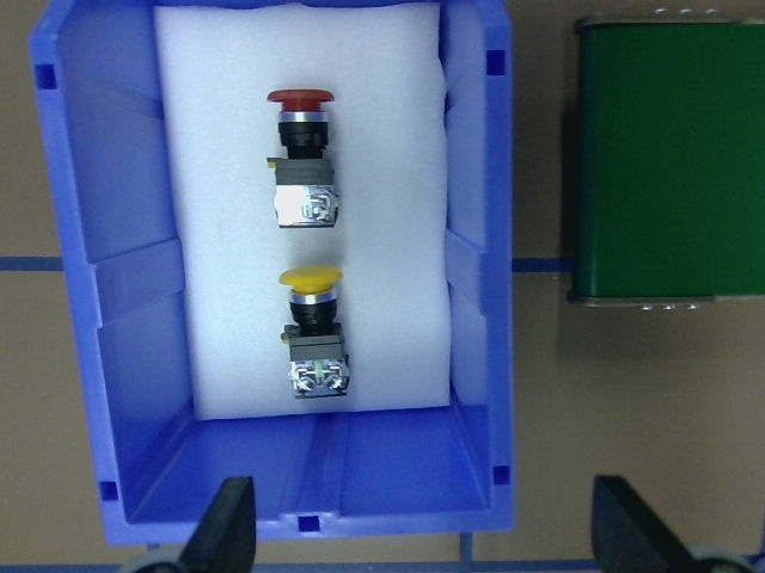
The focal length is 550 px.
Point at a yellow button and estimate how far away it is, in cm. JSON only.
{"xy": [314, 279], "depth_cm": 33.2}
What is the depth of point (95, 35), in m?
0.265
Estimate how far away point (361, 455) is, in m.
0.326
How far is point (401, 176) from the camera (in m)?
0.353
